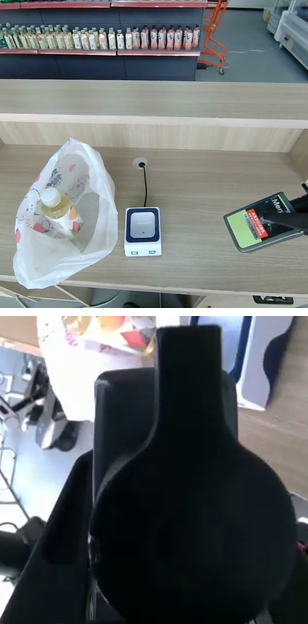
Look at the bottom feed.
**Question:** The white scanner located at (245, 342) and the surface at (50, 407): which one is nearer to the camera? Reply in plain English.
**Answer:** Between the white scanner located at (245, 342) and the surface at (50, 407), the lens is nearest to the white scanner located at (245, 342).

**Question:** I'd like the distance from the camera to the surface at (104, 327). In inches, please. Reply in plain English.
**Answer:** The distance from the camera to the surface at (104, 327) is 18.8 in.

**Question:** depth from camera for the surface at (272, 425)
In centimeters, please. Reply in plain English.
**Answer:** The estimated depth of the surface at (272, 425) from the camera is 37.4 cm.

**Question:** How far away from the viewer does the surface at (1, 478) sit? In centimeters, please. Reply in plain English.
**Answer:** The range from the camera to the surface at (1, 478) is 327.7 cm.

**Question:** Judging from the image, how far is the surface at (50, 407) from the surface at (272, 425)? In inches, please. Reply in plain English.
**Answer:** The real-world distance between the surface at (50, 407) and the surface at (272, 425) is approximately 72.4 in.

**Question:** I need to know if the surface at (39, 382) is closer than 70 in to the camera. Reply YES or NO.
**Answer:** NO

